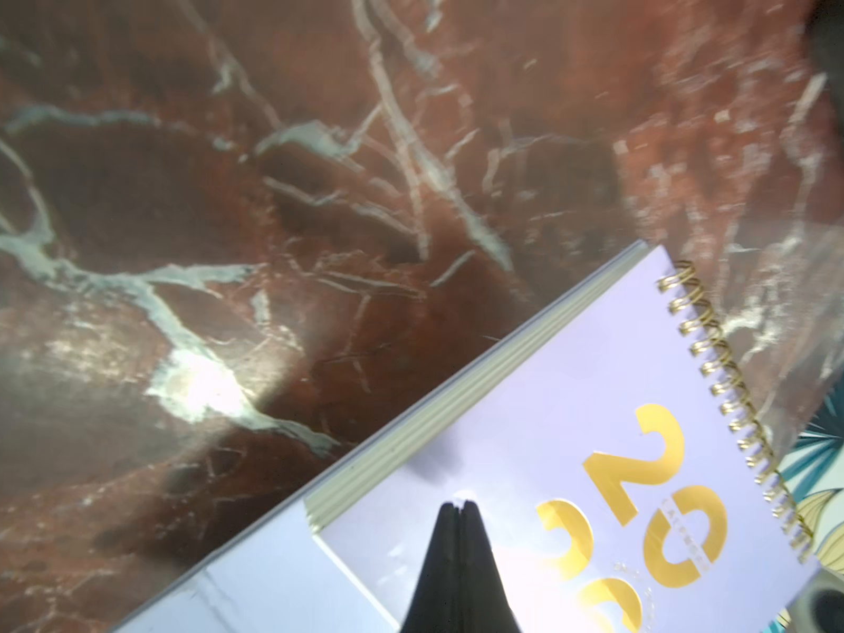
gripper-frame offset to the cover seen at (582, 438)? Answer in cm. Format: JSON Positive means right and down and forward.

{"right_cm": 3.8, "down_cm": -0.8, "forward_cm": 1.8}

